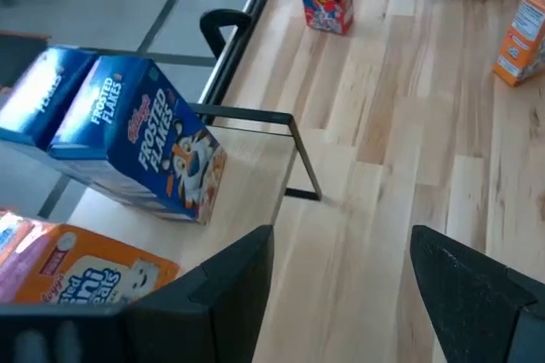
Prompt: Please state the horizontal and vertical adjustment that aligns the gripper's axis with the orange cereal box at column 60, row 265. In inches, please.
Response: 5.6 inches to the left, then 1.6 inches down.

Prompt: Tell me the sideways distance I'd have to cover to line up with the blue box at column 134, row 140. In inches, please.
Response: 4.7 inches to the left.

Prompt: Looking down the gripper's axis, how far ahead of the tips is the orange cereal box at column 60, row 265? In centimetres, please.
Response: Around 4.6 centimetres.

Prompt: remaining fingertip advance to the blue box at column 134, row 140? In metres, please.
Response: Around 0.095 metres.

